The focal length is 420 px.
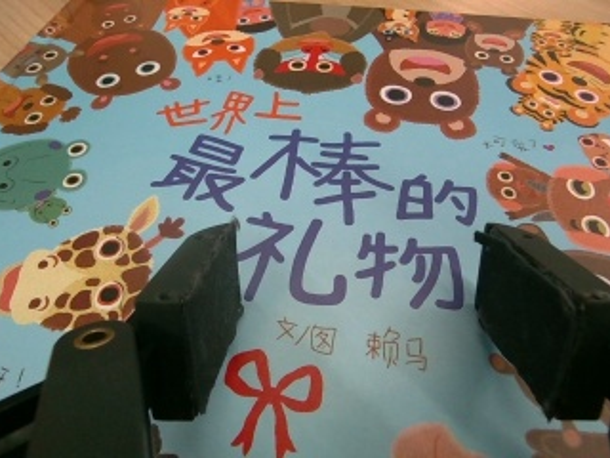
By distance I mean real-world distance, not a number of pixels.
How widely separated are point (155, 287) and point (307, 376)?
4.6 centimetres

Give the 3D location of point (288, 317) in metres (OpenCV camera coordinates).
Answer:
(-0.004, 0.022, 0.105)

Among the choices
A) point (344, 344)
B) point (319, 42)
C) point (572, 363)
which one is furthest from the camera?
point (319, 42)

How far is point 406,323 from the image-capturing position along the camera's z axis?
0.10 m

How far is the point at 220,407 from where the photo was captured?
0.09 metres

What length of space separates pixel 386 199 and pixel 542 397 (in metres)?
0.07

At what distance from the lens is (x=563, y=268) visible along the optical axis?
0.07 meters

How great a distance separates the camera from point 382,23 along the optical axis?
0.18m

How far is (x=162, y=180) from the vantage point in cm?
13.4

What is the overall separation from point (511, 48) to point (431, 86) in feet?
0.15

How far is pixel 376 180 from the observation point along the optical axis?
130 mm

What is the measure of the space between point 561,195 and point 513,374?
61mm

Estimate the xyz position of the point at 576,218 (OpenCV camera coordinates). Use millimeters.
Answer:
(81, -3, 119)

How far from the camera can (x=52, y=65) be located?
0.566ft

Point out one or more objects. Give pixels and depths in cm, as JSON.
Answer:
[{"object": "light-blue animal-covered book", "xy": [323, 172], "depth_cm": 13.3}]

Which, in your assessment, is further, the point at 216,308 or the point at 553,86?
the point at 553,86

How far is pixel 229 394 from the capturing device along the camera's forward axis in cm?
9.5
